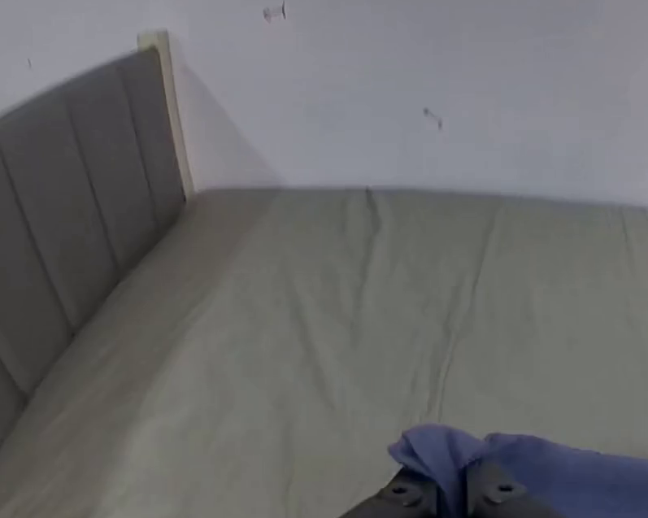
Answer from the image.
<question>Am I right that the spot at (319, 105) is closer to the camera than the spot at (62, 413), or not?</question>
<answer>no</answer>
<question>Am I right that the spot at (240, 110) is closer to the camera than the spot at (122, 163), or not?</question>
<answer>no</answer>
<question>Am I right that the spot at (127, 152) is closer to the camera than the spot at (382, 283), or not?</question>
<answer>no</answer>
<question>How far into the scene is the spot at (241, 323), counting from the camera? [inches] Just the number.</question>
<answer>27</answer>
